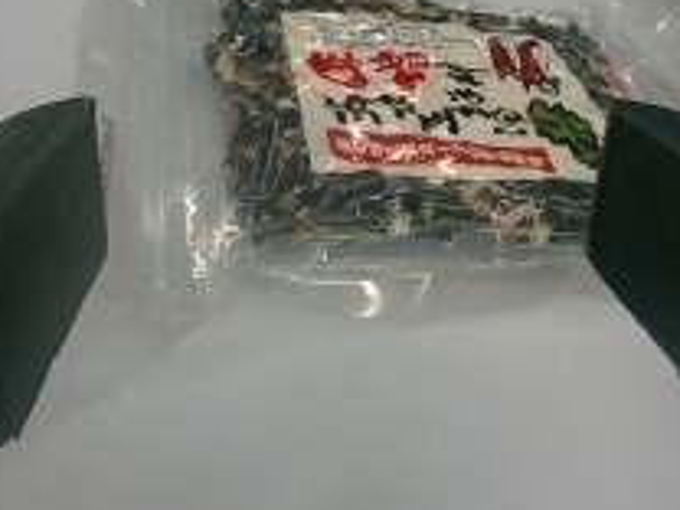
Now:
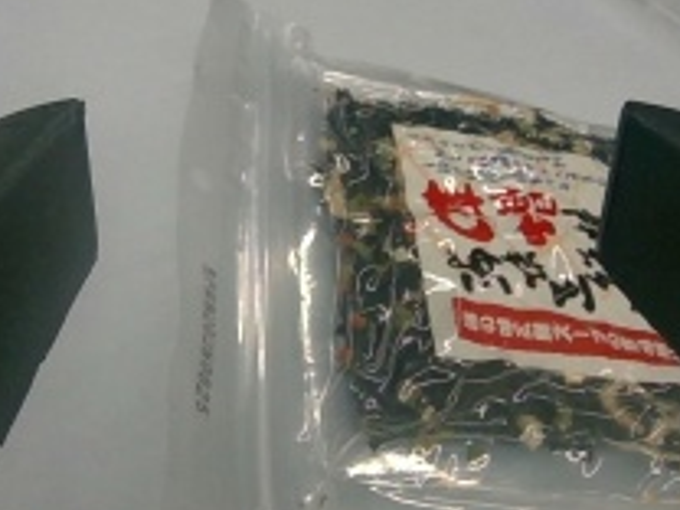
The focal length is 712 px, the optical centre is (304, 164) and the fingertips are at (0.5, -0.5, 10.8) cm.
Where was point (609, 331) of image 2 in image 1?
[469, 146]
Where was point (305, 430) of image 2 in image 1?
[198, 235]
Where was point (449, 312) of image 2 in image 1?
[324, 140]
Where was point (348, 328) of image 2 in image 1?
[235, 159]
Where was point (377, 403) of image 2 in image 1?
[260, 209]
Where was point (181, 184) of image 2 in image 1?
[80, 59]
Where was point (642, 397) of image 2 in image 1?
[497, 192]
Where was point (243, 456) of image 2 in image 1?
[141, 251]
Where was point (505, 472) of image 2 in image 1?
[372, 252]
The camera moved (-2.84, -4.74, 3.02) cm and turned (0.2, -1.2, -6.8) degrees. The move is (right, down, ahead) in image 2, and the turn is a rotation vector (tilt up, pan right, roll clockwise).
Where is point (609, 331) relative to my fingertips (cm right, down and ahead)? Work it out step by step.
Same point in image 1: (469, 146)
Lens distortion: small
Without the rotation = (469, 146) rotated by (-0.2, 1.2, 6.8) degrees = (486, 169)
Parallax in y = 169 - 331 = -162 px
Pixels from centre = 169 - 164 = 5 px
Depth = (focal length · move down - pixels from centre · move ahead) / parallax = (712 · (-4.74) - 5 · 3.02) / (-162) = (-3374.88 - 15.1) / (-162) = -3389.98 / (-162) = 20.9 cm
Right of the camera = (x - centre x) · depth / focal length = (609 - 304) · 20.9 / 712 = 9.0 cm
Down from the camera = (y - centre y) · depth / focal length = (331 - 164) · 20.9 / 712 = 4.9 cm
From the fingertips = (right, down, depth) - fingertips = (9.0, 4.9, 20.9) - (0.5, -0.5, 10.8) = (8.5, 5.4, 10.1) cm
Between the fingers? no
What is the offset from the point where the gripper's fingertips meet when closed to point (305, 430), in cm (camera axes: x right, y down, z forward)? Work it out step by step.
Same point in image 1: (198, 235)
Lens distortion: small
Without the rotation = (198, 235) rotated by (-0.2, 1.2, 6.8) degrees = (205, 225)
Parallax in y = 225 - 430 = -205 px
Pixels from centre = 225 - 164 = 61 px
Depth = (focal length · move down - pixels from centre · move ahead) / parallax = (712 · (-4.74) - 61 · 3.02) / (-205) = (-3374.88 - 184.22) / (-205) = -3559.1 / (-205) = 17.4 cm
Right of the camera = (x - centre x) · depth / focal length = (305 - 304) · 17.4 / 712 = 0.0 cm
Down from the camera = (y - centre y) · depth / focal length = (430 - 164) · 17.4 / 712 = 6.5 cm
From the fingertips = (right, down, depth) - fingertips = (0.0, 6.5, 17.4) - (0.5, -0.5, 10.8) = (-0.5, 7.0, 6.6) cm
Between the fingers? no
